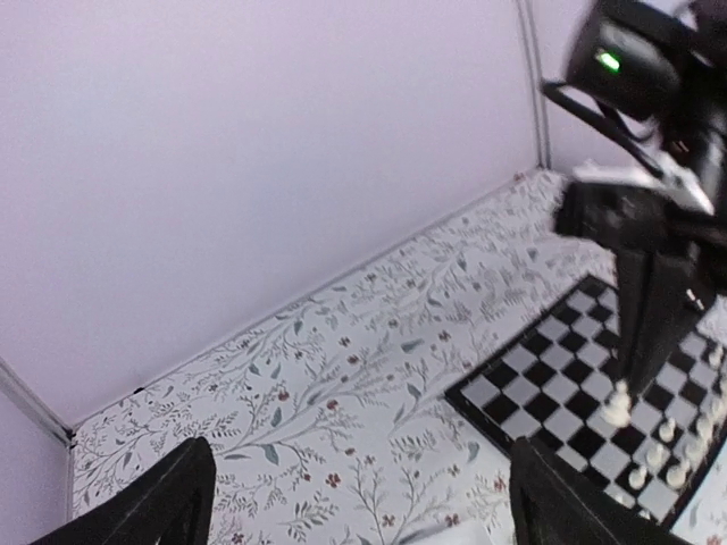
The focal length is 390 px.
**Question:** How far does the hand need to go straight ahead to be even with the board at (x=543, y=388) in millimeters?
**Answer:** 221 millimeters.

**Question:** my fingertips and the white pawn at (x=667, y=428): how far apart in millimeters?
**Answer:** 370 millimeters.

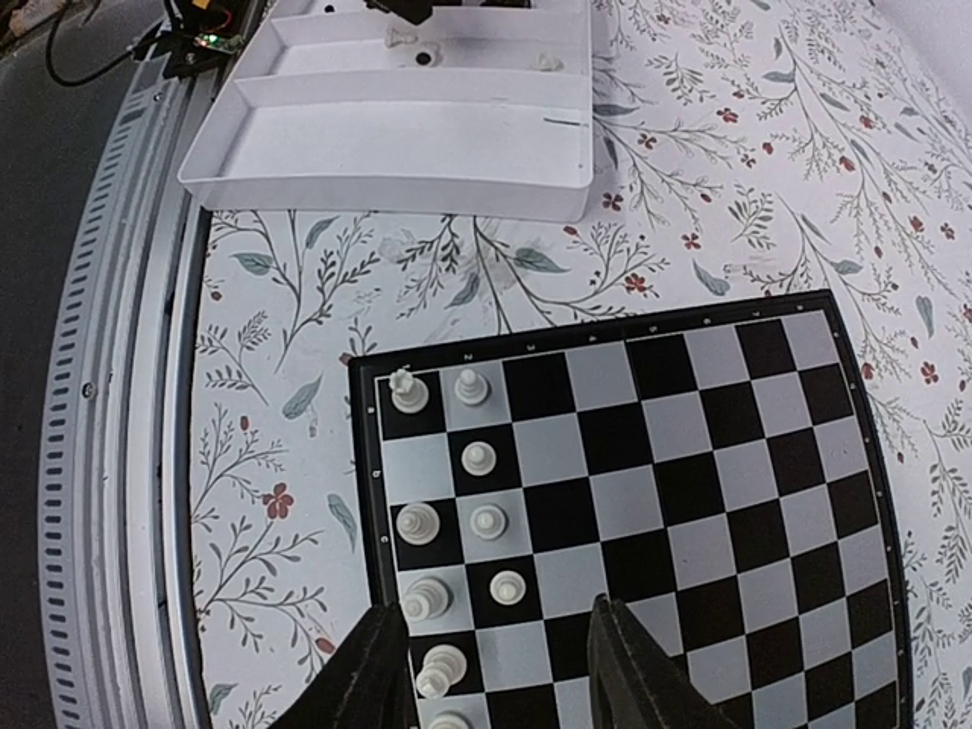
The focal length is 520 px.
**Question:** How far does the hand need to go straight ahead to be even with the white tray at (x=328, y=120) in millimeters?
**Answer:** 315 millimeters.

**Question:** my fingertips and the white pawn at (x=416, y=523): how far apart in millimeters?
**Answer:** 135 millimeters.

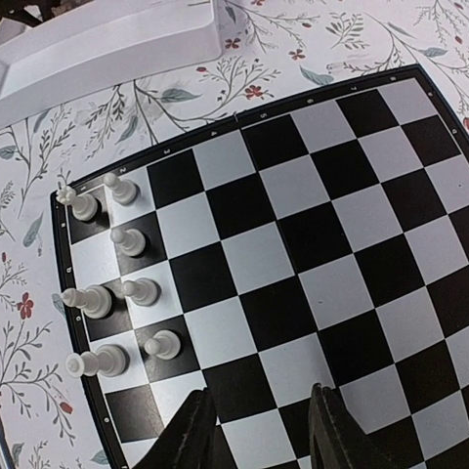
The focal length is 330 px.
**Question:** How far does the hand need to go straight ahead to be even with the board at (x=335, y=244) in millimeters?
**Answer:** 92 millimeters.

**Question:** my fingertips and the white tray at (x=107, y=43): how far apart in millimeters?
**Answer:** 320 millimeters.

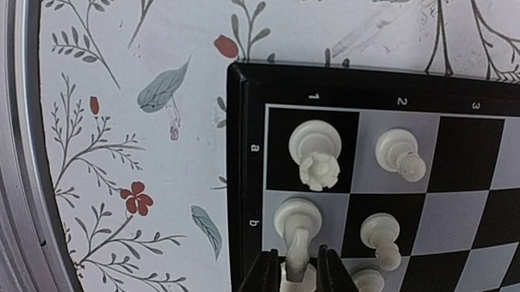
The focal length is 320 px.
**Question:** How far does the hand need to go straight ahead to be even with the white pawn at (x=380, y=228) in millimeters?
**Answer:** 17 millimeters.

**Question:** my fingertips and the board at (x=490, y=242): how far apart in millimeters?
**Answer:** 98 millimeters.

